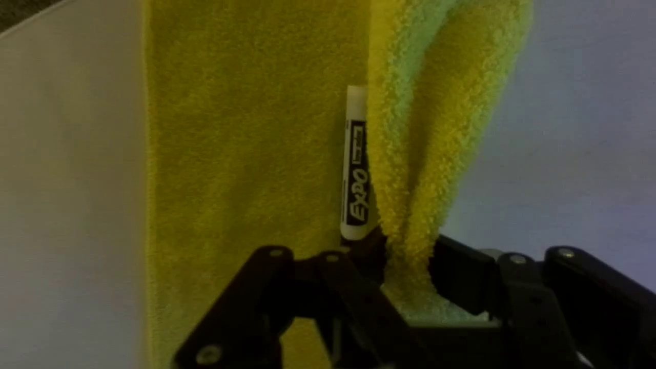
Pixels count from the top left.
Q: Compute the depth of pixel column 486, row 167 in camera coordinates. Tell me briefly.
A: Looks like 24.3 centimetres.
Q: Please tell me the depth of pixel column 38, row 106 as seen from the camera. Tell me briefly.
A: The camera is 21.8 centimetres from pixel column 38, row 106.
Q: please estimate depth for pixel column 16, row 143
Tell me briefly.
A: It's roughly 22.5 centimetres from the lens.
